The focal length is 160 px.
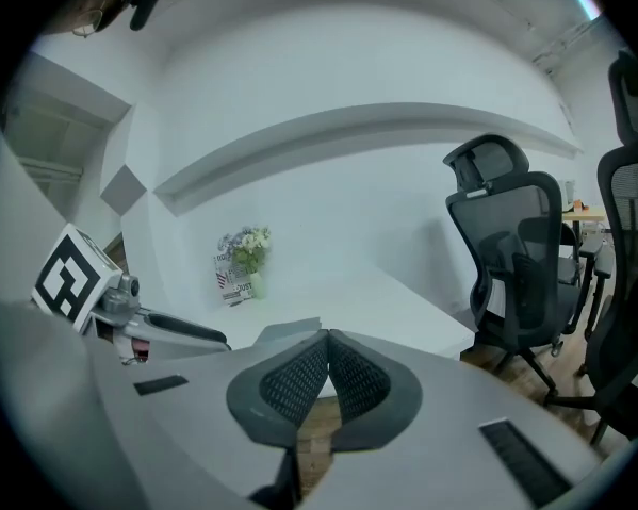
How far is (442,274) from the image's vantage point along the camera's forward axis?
2.431 feet

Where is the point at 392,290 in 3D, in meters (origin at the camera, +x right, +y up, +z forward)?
(0.218, -0.106, 0.447)

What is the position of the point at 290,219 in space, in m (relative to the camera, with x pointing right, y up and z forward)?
(-0.140, 0.170, 0.767)

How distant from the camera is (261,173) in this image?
754 mm

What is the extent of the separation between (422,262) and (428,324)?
1.975 feet

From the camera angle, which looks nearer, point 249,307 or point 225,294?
point 249,307

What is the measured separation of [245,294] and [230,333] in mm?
365

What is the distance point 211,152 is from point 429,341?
3.292 feet

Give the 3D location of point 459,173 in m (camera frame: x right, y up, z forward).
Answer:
(0.553, 0.325, 0.464)

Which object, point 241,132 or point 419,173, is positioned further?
point 419,173

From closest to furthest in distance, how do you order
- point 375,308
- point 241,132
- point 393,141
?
point 375,308 → point 241,132 → point 393,141

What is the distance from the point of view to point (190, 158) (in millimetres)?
609

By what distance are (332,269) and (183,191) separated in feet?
3.310

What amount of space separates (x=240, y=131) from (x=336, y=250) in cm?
71.6

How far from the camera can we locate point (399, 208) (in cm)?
72.7

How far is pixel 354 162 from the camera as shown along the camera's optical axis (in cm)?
72.1

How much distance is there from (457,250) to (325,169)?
840 millimetres

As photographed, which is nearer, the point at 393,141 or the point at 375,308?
the point at 375,308

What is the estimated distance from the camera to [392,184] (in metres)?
0.718

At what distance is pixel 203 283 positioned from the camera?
0.830 meters

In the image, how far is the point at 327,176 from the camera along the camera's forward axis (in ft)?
2.416

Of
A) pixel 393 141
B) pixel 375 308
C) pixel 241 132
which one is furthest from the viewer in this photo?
pixel 393 141

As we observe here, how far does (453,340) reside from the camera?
0.621 ft
